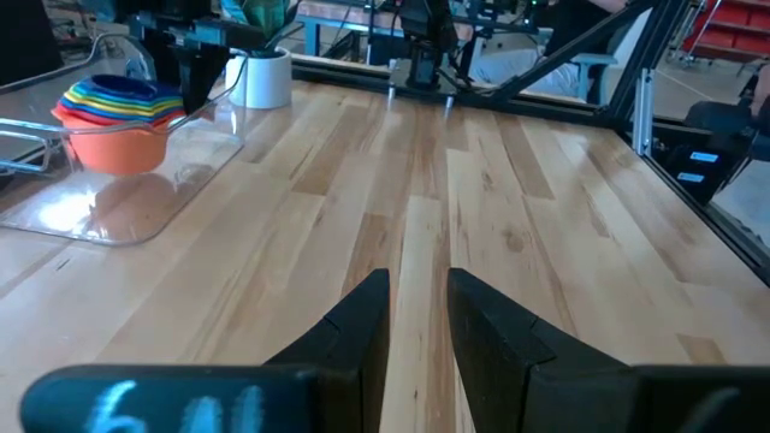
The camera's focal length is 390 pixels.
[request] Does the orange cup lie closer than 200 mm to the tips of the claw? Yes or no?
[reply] no
